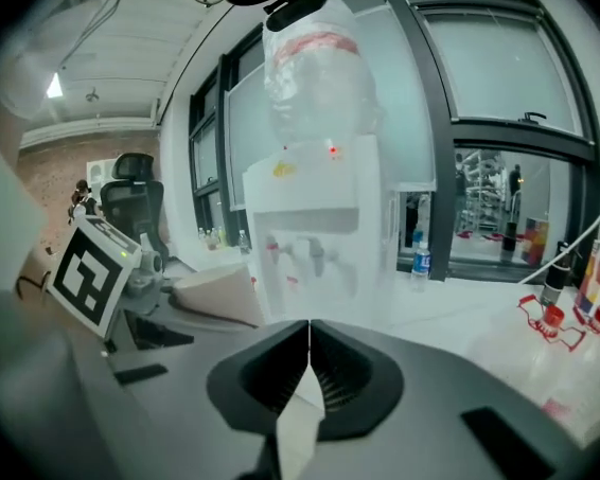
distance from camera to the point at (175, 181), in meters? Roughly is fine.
Maybe 1.70 m.

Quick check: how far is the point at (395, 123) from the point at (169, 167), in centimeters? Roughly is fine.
About 246 cm, straight-line.

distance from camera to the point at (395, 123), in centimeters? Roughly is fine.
It's about 58 cm away.

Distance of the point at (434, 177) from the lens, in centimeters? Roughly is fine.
Its depth is about 54 cm.

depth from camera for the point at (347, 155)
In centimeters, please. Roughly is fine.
Somewhere near 19 cm.

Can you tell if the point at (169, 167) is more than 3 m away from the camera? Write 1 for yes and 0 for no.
0

